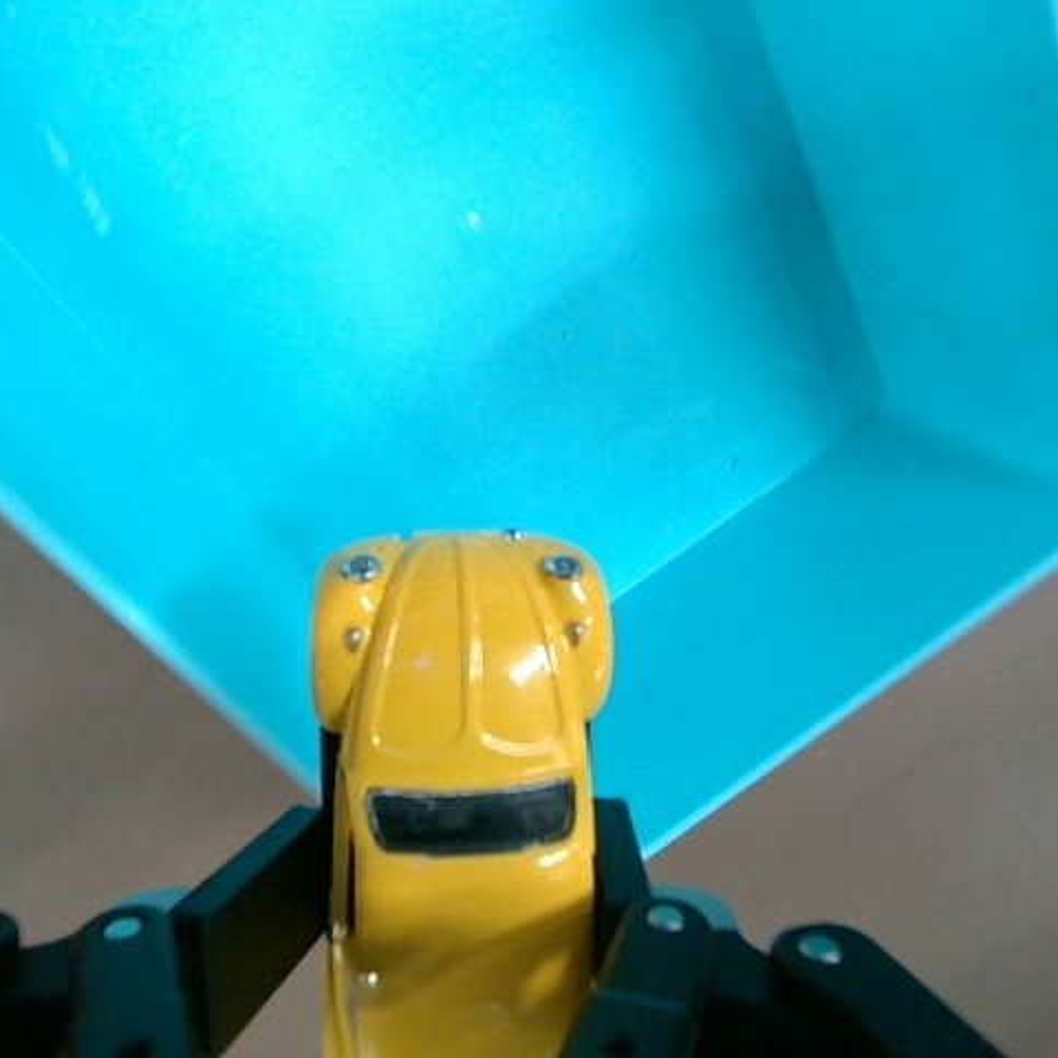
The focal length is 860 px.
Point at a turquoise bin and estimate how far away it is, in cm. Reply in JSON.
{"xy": [713, 292], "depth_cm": 30.1}
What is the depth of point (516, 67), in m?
0.251
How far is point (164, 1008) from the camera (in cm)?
9.1
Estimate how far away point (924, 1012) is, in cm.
9.5
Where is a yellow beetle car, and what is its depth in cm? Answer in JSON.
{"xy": [461, 644], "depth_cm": 12.3}
